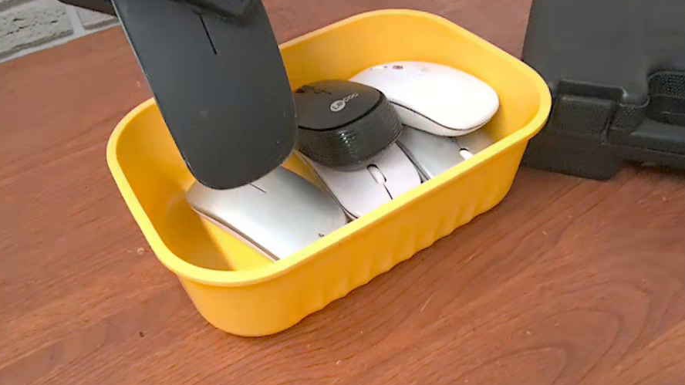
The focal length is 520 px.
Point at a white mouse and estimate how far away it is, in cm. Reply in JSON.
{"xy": [443, 103], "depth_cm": 32.8}
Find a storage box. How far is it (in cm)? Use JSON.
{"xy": [254, 295], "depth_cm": 25.2}
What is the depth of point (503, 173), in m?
0.30
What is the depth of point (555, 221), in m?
0.32
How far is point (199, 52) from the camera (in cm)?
22.3
